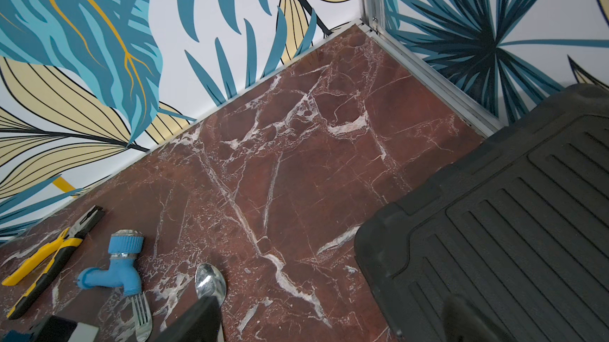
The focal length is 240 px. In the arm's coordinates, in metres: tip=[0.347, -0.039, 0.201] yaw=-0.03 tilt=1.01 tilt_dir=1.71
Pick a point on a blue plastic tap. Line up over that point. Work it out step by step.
Blue plastic tap: pixel (113, 275)
Spot straight below the gripper: (375, 315)
Gap right in the picture ≈ -0.348 m
Gap up in the picture ≈ 0.044 m
Picture right, in the arm's axes = (cos(yaw), sin(yaw)) = (cos(-0.03), sin(-0.03)) = (1.000, -0.030)
Picture up, in the arm's axes = (-sin(yaw), cos(yaw)) = (0.030, 1.000)
Move = gap right × picture right + gap up × picture up = -0.348 × (1.000, -0.030) + 0.044 × (0.030, 1.000) = (-0.347, 0.054) m
Goal = tip + move = (0.347, -0.039) + (-0.347, 0.054) = (0.000, 0.015) m
Distance to move = √((-0.347)² + 0.054²) = 0.351 m
Lined up before the move (within 0.02 m)? 0.351 ≥ 0.02, so no
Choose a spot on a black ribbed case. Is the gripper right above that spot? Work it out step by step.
Black ribbed case: pixel (545, 237)
Spot straight below the gripper: (375, 315)
Gap right in the picture ≈ 0.138 m
Gap up in the picture ≈ 0.046 m
Picture right, in the arm's axes = (cos(yaw), sin(yaw)) = (cos(-0.03), sin(-0.03)) = (1.000, -0.030)
Picture up, in the arm's axes = (-sin(yaw), cos(yaw)) = (0.030, 1.000)
Move = gap right × picture right + gap up × picture up = 0.138 × (1.000, -0.030) + 0.046 × (0.030, 1.000) = (0.139, 0.042) m
Goal = tip + move = (0.347, -0.039) + (0.139, 0.042) = (0.486, 0.003) m
Distance to move = √(0.139² + 0.042²) = 0.145 m
Lined up (within 0.02 m)? 0.145 ≥ 0.02, so no
